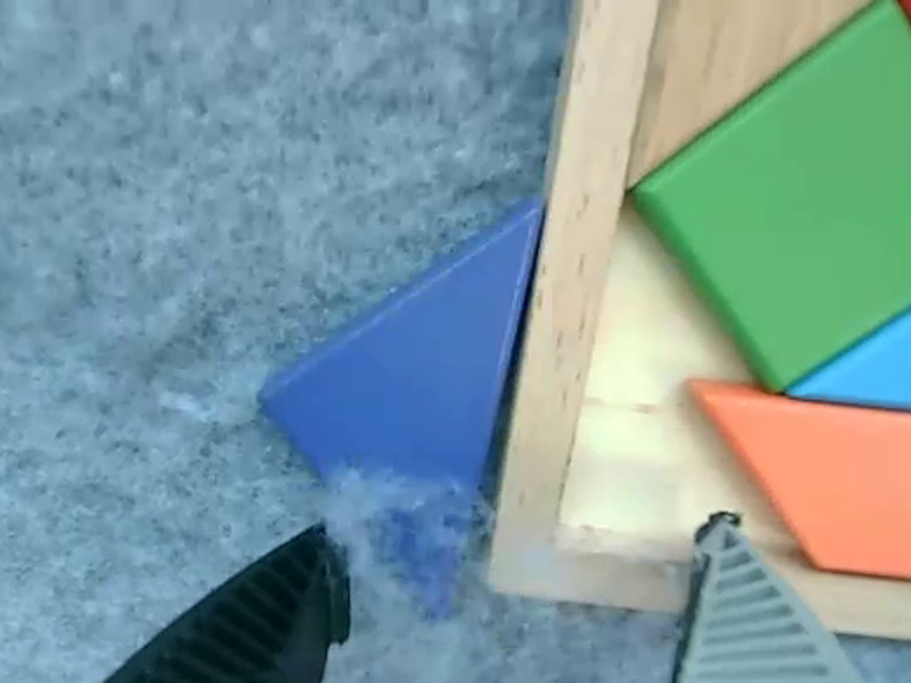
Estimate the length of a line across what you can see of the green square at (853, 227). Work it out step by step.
Actual size ≈ 3.4 cm
Edge pixels: (760, 92), (907, 305)
Size in the image = √((907 − 760)² + (305 − 92)²) = 259 px
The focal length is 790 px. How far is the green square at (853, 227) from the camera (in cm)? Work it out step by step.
Distance from the camera = focal length × actual size / size in the image = 790 × 3.4 / 259 = 10.4 cm
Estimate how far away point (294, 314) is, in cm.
11.8
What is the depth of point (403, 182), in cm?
11.1
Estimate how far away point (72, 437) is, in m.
0.126
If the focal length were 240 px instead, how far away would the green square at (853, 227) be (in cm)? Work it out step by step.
Distance from the camera = focal length × actual size / size in the image = 240 × 3.4 / 259 = 3.2 cm
